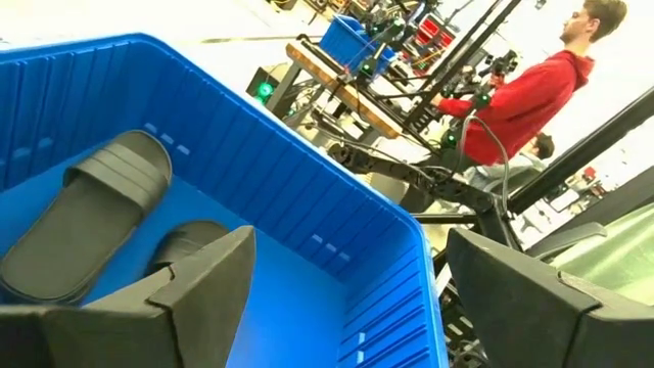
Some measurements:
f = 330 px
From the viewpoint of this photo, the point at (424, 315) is 42 cm away.
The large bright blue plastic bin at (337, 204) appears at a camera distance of 56 cm.
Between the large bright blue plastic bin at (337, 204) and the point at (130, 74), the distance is 37 cm.
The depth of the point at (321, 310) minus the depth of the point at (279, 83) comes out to -170 cm.
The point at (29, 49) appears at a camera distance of 33 cm.
